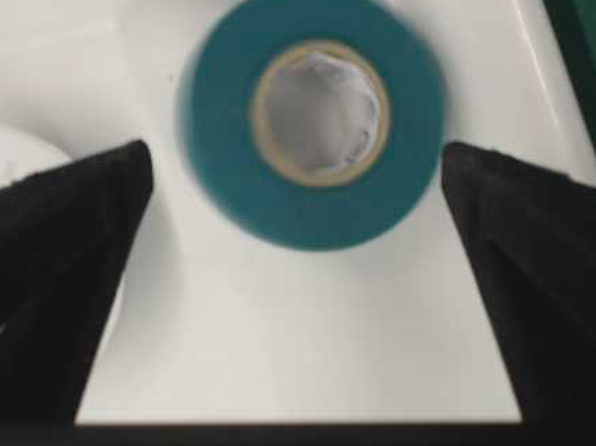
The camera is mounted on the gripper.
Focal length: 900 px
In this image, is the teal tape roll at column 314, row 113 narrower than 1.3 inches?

no

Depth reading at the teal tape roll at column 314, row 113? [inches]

10.1

